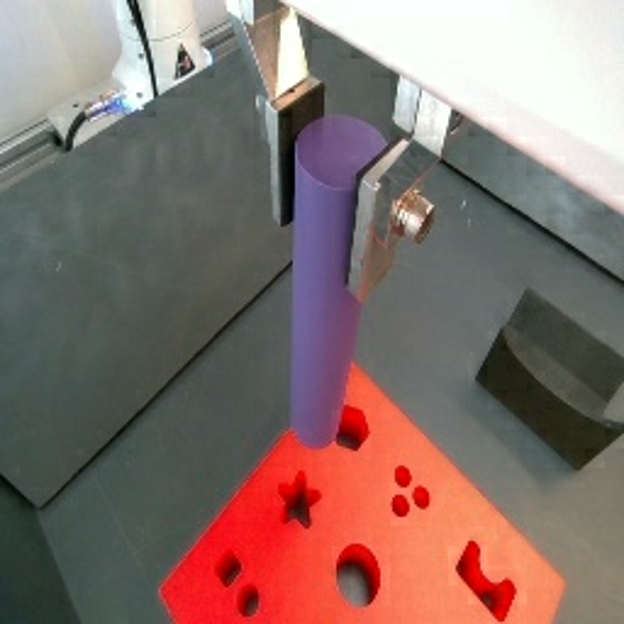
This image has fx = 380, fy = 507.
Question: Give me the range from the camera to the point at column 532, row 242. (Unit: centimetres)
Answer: about 53.5 cm

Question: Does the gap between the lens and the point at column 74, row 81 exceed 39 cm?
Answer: yes

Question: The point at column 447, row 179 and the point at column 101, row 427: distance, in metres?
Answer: about 0.544 m

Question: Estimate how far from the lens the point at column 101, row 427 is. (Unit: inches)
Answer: about 15.5 in

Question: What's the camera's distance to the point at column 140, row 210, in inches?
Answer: about 16.0 in

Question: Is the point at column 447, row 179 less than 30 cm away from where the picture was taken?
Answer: no

